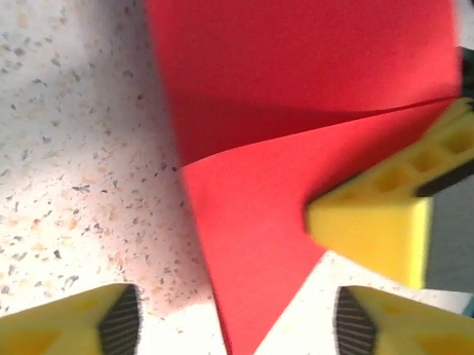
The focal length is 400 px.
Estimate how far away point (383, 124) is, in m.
0.128
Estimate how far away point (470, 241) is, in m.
0.119
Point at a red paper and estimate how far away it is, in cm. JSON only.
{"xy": [297, 23], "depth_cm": 12.0}
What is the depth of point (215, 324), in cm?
19.5
